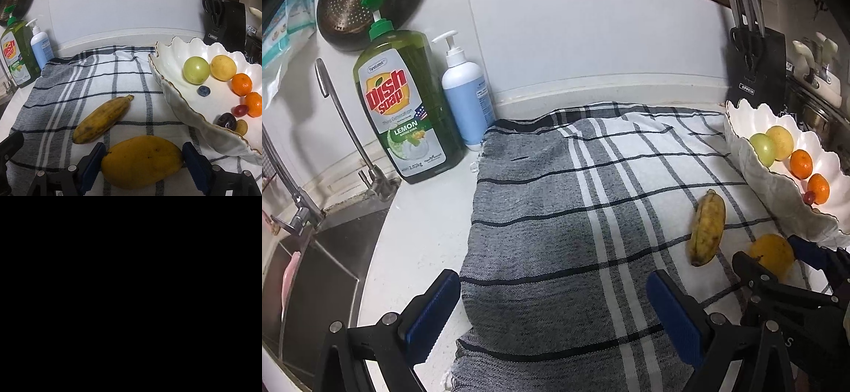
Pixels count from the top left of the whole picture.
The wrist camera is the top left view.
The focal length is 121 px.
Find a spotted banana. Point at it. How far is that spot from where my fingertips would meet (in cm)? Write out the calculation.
Where the fingertips would meet: pixel (144, 144), depth ≈ 12.9 cm
Spotted banana: pixel (103, 120), depth ≈ 13.4 cm
Forward = object depth - fingertip depth = 13.4 - 12.9 = 0.5 cm
Right of the fingertips ≈ -4.8 cm
Down from the fingertips ≈ -2.6 cm
Distance = sqrt(forward^2 + right^2 + down^2) = sqrt(0.5^2 + (-4.8)^2 + (-2.6)^2) = 5.5 cm
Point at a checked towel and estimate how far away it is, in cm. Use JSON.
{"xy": [122, 74], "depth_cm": 23.7}
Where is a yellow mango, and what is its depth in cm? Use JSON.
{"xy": [142, 162], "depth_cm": 9.0}
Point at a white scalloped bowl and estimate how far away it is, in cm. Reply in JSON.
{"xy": [181, 101], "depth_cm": 9.0}
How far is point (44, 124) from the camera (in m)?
0.153
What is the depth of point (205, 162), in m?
0.077
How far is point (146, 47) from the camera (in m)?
0.322
